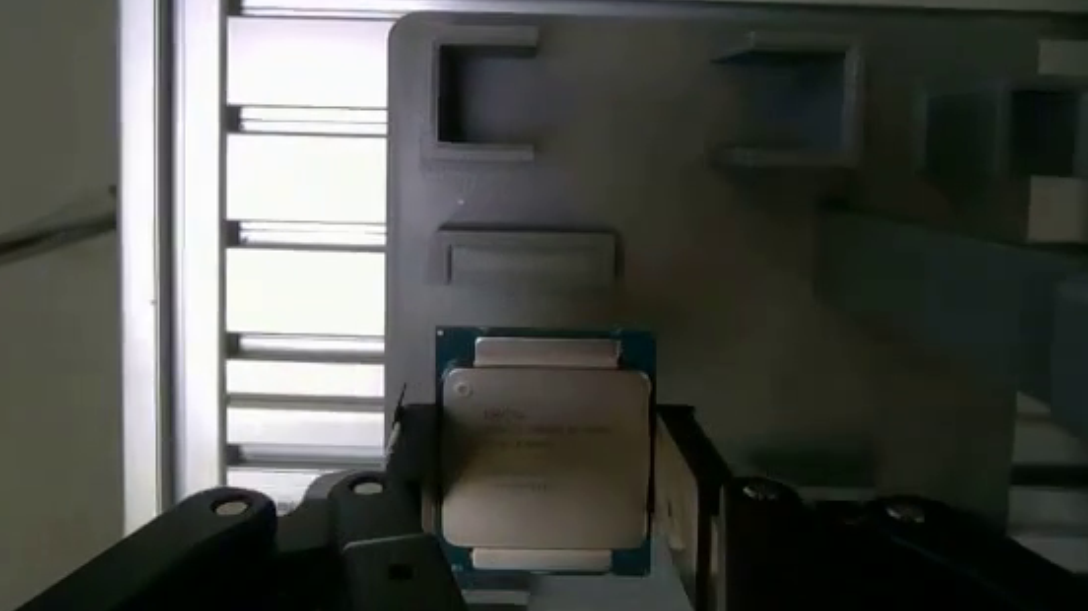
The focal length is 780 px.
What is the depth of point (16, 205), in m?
1.106
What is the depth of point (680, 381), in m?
0.266
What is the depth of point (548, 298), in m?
0.262
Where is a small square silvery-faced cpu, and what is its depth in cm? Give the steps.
Location: (546, 410)
Edge pixels: (542, 571), (546, 332)
Size in the image = √((546 - 542)² + (571 - 332)²) = 239 px
Physical size ≈ 4.9 cm
Distance from the camera = focal length × physical size / size in the image = 780 × 4.9 / 239 = 16.0 cm
